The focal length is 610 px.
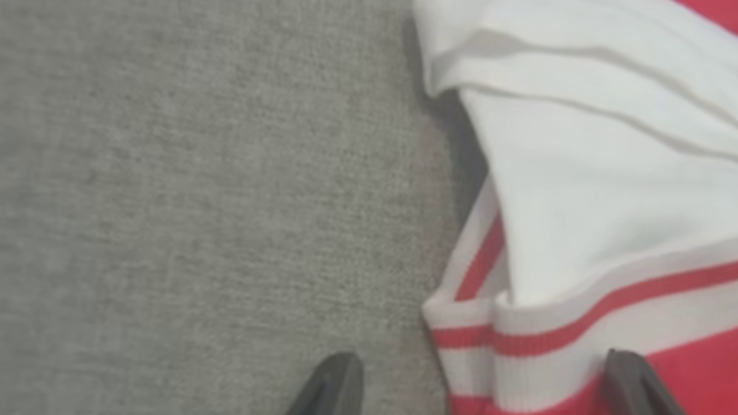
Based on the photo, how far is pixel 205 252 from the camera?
0.11 meters

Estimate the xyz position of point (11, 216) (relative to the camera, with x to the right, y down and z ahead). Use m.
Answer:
(-0.053, 0.002, 0.105)

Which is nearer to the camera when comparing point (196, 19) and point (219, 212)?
point (219, 212)

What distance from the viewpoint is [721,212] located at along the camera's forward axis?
0.12m

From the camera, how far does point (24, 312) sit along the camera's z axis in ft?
0.32

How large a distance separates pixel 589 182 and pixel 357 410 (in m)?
0.06

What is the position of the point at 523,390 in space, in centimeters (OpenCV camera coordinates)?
(2.5, 3.0, 9.5)

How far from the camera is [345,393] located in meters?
0.09

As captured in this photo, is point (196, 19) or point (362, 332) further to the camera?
point (196, 19)

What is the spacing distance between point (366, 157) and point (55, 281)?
0.06 meters

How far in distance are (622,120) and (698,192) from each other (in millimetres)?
22

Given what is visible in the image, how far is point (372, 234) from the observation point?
11.5 centimetres

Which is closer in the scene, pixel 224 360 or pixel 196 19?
pixel 224 360

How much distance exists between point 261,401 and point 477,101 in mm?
70

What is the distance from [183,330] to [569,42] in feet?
0.30

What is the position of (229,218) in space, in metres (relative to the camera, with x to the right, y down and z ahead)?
(-0.023, 0.002, 0.111)

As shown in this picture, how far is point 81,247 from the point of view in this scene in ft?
0.34

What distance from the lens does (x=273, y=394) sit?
98 millimetres

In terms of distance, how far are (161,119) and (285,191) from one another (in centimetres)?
2.4

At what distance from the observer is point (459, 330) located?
0.340ft

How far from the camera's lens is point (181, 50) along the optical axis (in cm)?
12.7
